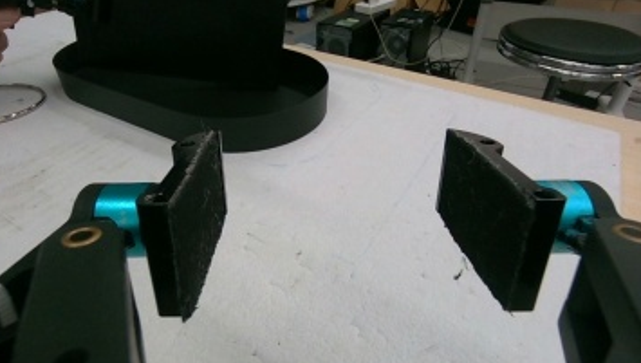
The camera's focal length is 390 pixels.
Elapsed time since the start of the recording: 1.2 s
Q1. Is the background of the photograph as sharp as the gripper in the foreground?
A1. No, the background appears somewhat softer than the gripper.

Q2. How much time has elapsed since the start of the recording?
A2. 1.2 seconds

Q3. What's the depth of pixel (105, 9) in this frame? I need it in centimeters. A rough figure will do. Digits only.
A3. 34

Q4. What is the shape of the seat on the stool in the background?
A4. Round

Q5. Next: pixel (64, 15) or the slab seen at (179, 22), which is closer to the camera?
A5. slab seen at (179, 22)

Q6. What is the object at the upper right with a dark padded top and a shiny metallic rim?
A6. It is a stool.

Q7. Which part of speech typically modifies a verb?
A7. An adverb typically modifies a verb.

